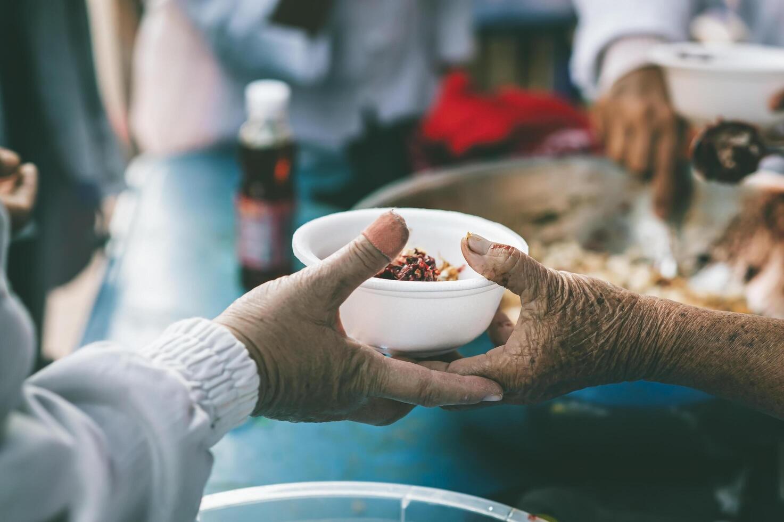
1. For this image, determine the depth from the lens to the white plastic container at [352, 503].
62.7 cm
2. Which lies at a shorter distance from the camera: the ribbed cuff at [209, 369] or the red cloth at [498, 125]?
The ribbed cuff
